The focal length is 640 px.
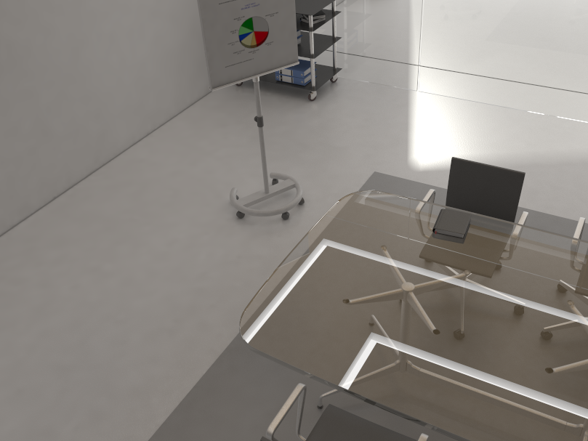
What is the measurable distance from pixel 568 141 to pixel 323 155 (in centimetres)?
206

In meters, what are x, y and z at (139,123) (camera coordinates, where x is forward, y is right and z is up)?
(5.70, -1.36, 0.85)

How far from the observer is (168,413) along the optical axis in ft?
11.1

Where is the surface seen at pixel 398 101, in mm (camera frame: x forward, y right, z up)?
(6105, 995, 1133)

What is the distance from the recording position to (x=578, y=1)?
509cm

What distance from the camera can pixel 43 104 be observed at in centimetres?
476

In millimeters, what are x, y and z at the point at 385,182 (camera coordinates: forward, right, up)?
(4992, 712, 294)

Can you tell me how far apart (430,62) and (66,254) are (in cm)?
367

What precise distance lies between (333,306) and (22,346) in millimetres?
2024

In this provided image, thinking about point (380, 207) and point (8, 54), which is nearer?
point (380, 207)

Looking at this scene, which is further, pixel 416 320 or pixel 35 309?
pixel 35 309

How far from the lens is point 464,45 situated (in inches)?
227

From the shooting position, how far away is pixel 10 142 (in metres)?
4.60

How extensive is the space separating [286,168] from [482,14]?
2.19 m

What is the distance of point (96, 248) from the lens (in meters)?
4.54

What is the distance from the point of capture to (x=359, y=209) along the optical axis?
3.50m

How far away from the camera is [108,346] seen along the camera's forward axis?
379 cm

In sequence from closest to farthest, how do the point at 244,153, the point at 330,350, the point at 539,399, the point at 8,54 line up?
the point at 539,399 < the point at 330,350 < the point at 8,54 < the point at 244,153

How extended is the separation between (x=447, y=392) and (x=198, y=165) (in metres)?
3.38

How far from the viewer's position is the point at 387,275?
305cm

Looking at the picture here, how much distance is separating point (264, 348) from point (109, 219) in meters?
2.49

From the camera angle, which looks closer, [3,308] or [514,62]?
[3,308]

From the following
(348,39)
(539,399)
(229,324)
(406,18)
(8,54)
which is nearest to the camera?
(539,399)
